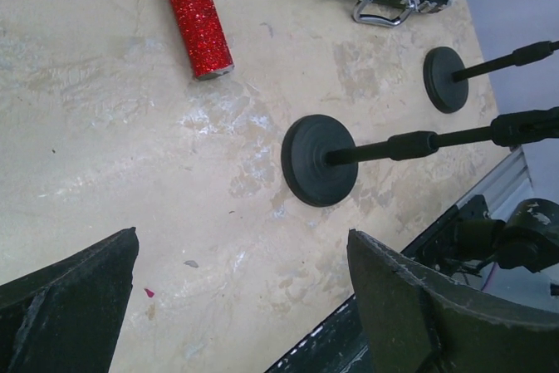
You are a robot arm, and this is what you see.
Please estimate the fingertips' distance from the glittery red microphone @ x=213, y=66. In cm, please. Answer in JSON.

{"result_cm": 22.2}

